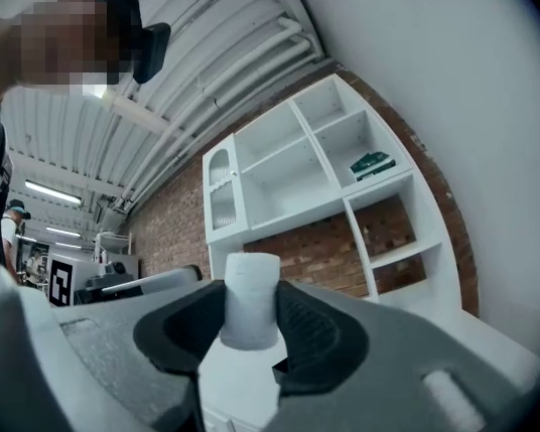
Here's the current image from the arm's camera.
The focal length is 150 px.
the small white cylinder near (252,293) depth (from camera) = 0.1 metres.
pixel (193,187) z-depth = 1.6 metres.
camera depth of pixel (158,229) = 1.8 metres.
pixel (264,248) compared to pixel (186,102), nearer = Pixel (264,248).
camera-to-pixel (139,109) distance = 1.1 metres.
